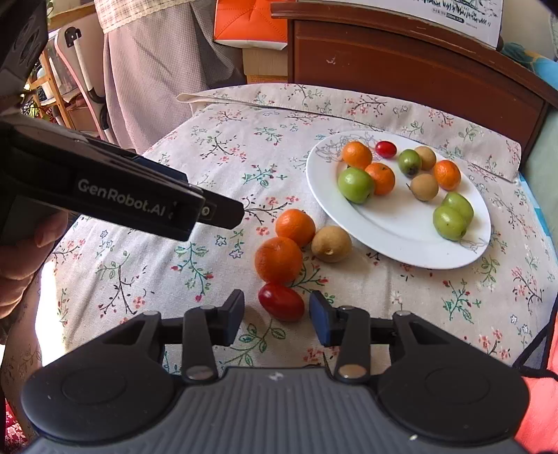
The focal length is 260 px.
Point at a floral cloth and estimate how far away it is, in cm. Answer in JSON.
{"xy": [216, 168], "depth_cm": 27.2}
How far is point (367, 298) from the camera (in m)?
0.167
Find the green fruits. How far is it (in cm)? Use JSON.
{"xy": [452, 215], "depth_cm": 18.3}
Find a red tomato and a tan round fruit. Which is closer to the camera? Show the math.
Red tomato: at (281, 301), depth ≈ 15.3 cm
Tan round fruit: at (331, 243), depth ≈ 17.5 cm
Compare the depths: 15.3 < 17.5
Closer: red tomato
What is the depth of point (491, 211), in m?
0.231
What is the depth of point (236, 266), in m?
0.190
